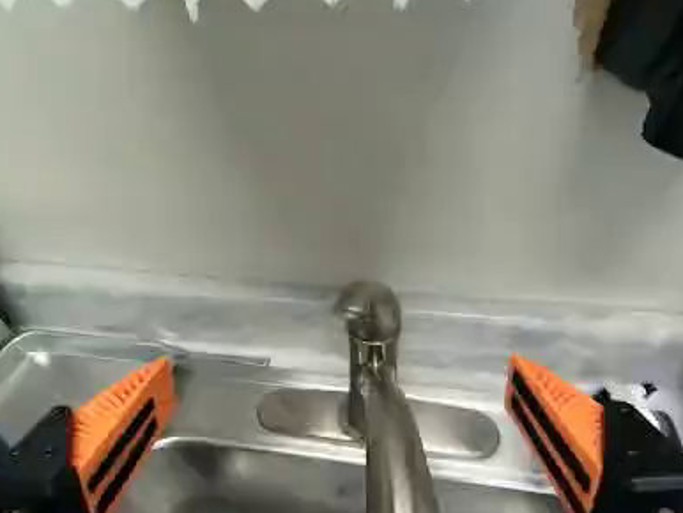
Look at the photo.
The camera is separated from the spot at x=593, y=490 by 11.7 centimetres.
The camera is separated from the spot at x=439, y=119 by 35.1 centimetres.
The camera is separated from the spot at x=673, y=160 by 34.4 centimetres.
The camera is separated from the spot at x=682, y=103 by 22.9 centimetres.
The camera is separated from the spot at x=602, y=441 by 12.3 centimetres.
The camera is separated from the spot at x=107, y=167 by 43.4 centimetres.
